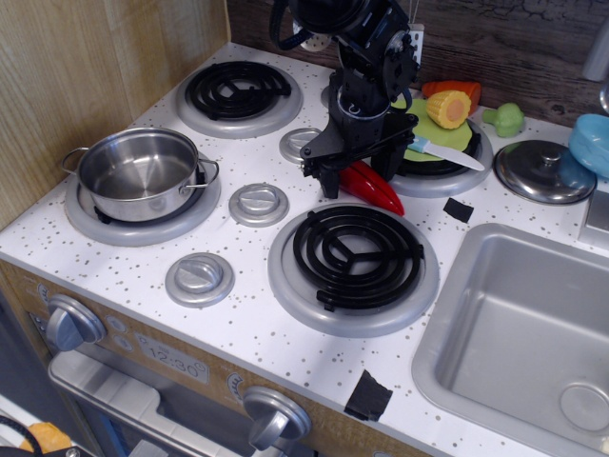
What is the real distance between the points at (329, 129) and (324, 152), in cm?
2.4
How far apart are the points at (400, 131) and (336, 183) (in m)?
0.068
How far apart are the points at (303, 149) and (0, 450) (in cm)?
29.4
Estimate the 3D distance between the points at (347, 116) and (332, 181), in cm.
6.5
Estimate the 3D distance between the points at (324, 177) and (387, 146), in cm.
6.1
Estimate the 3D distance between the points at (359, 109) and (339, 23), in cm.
12.6
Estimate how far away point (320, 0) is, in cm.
28.3
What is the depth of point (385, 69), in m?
0.377
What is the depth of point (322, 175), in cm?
47.6
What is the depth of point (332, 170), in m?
0.473
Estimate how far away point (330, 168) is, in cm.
47.2
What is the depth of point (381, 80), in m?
0.398
